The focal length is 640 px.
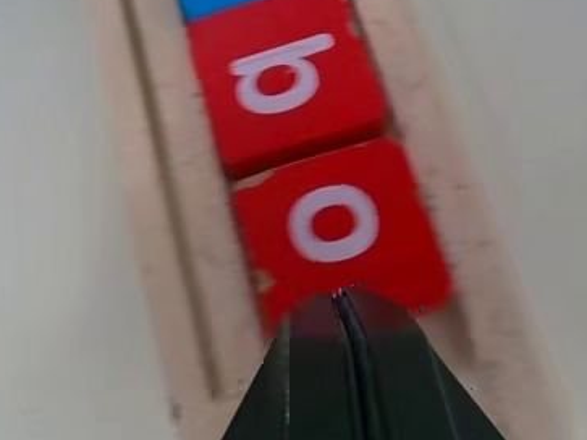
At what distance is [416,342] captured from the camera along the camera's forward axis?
0.246 feet

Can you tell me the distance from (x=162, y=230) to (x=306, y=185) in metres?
0.028

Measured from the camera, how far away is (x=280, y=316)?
0.106 meters

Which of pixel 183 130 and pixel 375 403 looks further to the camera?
pixel 183 130

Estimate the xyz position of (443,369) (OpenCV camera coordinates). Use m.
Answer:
(0.017, 0.017, 0.073)

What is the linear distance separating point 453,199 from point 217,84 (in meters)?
0.049

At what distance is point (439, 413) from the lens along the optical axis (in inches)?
2.57

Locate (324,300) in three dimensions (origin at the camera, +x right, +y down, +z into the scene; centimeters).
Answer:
(0.4, 1.2, 9.1)

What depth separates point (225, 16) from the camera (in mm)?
127

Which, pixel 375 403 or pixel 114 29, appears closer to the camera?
pixel 375 403

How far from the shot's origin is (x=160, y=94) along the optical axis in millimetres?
126

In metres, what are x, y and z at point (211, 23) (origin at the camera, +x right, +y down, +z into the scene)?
(-0.016, -0.038, 0.127)

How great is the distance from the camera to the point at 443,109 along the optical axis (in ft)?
0.409

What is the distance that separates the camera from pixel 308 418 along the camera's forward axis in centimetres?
6.4

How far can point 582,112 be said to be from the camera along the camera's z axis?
12.8 cm

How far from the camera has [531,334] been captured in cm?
11.1

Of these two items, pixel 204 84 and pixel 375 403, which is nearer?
pixel 375 403

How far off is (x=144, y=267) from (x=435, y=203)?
54 mm

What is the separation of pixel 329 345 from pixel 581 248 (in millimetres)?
67

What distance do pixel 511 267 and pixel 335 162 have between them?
0.038 metres

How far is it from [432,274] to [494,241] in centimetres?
1.8
